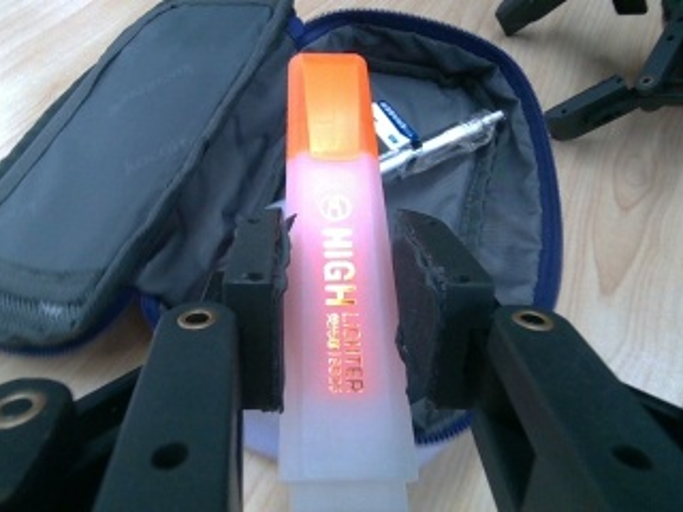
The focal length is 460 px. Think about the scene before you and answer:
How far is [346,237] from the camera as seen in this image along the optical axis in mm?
103

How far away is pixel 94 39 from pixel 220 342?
11.06 inches

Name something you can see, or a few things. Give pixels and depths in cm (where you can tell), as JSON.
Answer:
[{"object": "pencil case", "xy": [122, 161], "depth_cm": 18.9}, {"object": "orange highlighter", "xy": [342, 278], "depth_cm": 9.9}, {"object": "clear-barrelled pen", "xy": [438, 137]}]

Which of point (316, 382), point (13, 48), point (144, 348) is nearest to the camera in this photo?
point (316, 382)

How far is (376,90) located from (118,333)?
0.186m

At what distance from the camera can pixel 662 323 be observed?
221 mm

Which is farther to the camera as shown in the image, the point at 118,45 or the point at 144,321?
the point at 118,45

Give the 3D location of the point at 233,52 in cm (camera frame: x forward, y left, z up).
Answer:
(21.7, 5.2, 9.7)

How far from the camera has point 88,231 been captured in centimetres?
17.0

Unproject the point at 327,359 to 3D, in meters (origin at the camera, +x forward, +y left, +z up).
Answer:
(0.090, 0.003, -0.020)

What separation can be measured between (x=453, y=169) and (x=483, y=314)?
6.49 inches

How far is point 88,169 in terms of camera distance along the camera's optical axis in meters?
0.190

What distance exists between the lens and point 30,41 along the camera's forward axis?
0.264 meters

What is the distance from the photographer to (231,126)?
0.205m

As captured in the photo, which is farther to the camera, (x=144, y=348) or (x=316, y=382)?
(x=144, y=348)

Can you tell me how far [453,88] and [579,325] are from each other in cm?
14.2

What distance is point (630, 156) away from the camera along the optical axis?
27.4 cm

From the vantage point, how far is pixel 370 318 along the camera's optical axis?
3.74 inches
